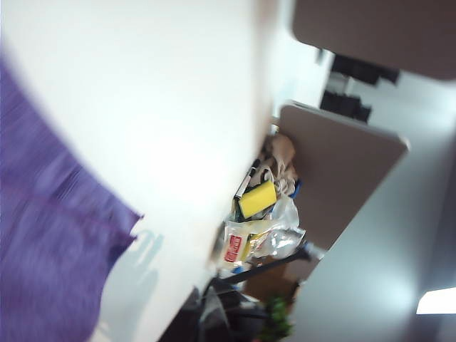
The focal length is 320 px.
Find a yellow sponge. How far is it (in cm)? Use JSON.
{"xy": [258, 199], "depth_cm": 86.1}
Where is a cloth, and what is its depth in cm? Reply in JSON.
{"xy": [65, 228], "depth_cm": 27.8}
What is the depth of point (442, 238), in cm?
488.3
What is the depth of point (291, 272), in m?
1.626
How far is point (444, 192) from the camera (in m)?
5.103
